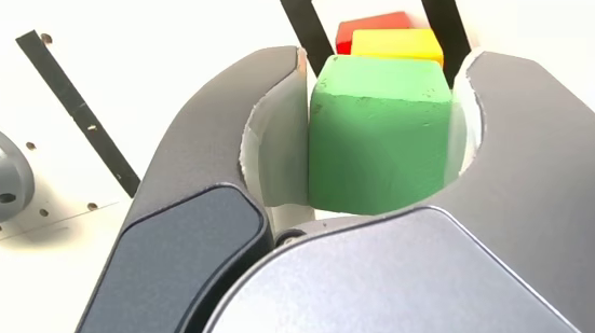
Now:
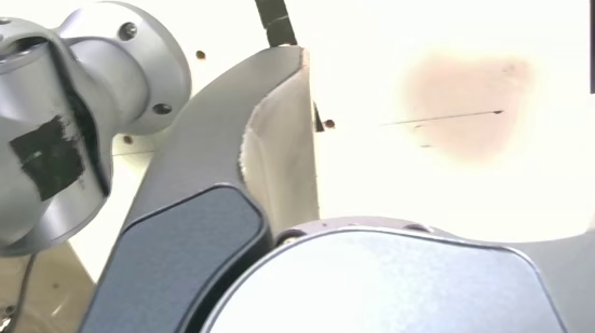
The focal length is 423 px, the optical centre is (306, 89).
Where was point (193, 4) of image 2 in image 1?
[10, 106]
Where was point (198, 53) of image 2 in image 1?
[28, 144]
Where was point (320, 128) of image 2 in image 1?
hidden
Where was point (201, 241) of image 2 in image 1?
on the gripper
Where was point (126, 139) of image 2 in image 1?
out of view
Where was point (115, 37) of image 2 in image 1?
out of view
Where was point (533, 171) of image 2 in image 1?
hidden
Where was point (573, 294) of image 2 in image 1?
on the gripper
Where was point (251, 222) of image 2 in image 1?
on the gripper
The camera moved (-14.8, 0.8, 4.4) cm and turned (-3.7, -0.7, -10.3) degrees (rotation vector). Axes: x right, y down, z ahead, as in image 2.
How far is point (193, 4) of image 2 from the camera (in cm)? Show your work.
Same point in image 1: (10, 106)
Lens distortion: small
Without the rotation = (10, 106) rotated by (3.7, 0.7, 10.3) degrees = (21, 26)
Shift in x = 21 - 193 = -172 px
Pixels from centre = 21 - 306 = -285 px
Depth = (focal length * move right - pixels from centre * move ahead) / shift = (423 * (-14.8) - (-285) * 4.4) / (-172) = (-6260.4 - (-1254)) / (-172) = -5006.4 / (-172) = 29.1 cm
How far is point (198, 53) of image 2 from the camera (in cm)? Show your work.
Same point in image 1: (28, 144)
Lens distortion: small
Without the rotation = (28, 144) rotated by (3.7, 0.7, 10.3) degrees = (33, 67)
Shift in x = 33 - 198 = -165 px
Pixels from centre = 33 - 306 = -273 px
Depth = (focal length * move right - pixels from centre * move ahead) / shift = (423 * (-14.8) - (-273) * 4.4) / (-165) = (-6260.4 - (-1201.2)) / (-165) = -5059.2 / (-165) = 30.7 cm
